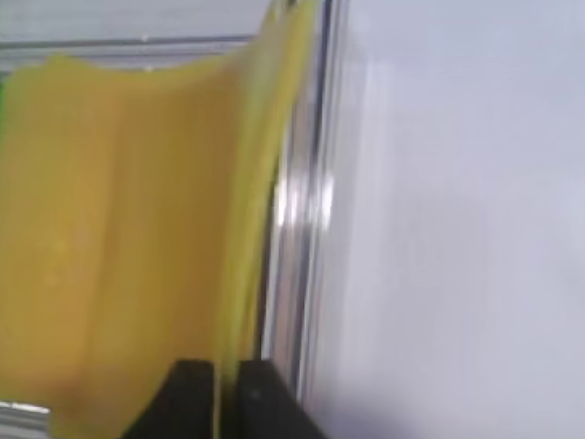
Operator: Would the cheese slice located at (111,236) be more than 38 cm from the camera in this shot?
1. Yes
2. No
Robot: 2. No
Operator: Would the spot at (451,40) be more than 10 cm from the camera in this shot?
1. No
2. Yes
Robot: 2. Yes
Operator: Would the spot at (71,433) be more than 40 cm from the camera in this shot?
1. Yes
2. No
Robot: 2. No
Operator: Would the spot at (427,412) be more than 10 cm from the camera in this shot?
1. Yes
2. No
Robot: 1. Yes
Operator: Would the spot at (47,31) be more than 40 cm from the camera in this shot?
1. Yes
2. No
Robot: 2. No
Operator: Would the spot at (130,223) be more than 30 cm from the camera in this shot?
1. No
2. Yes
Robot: 1. No
